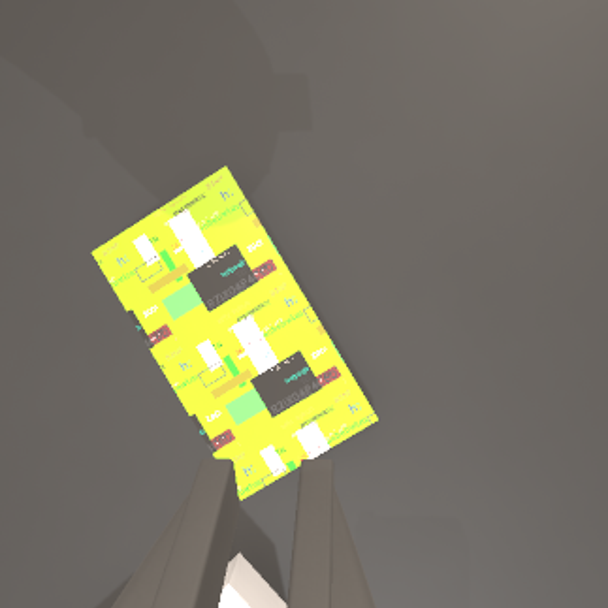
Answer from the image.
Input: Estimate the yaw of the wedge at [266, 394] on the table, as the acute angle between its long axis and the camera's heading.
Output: 30 deg
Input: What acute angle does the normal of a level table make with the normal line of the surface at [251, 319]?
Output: 8 deg
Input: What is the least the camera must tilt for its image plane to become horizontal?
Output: 8 deg
